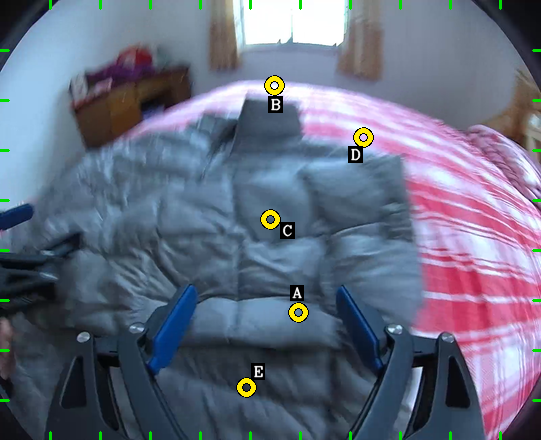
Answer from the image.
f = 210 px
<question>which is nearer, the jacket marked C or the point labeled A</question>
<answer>point labeled A</answer>
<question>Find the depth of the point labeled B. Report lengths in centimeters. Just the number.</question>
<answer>100.2</answer>
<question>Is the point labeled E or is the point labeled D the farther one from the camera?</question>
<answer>point labeled D</answer>
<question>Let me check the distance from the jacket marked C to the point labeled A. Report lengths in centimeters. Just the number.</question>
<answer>8.3</answer>
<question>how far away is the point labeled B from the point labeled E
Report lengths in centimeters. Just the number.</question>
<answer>131.7</answer>
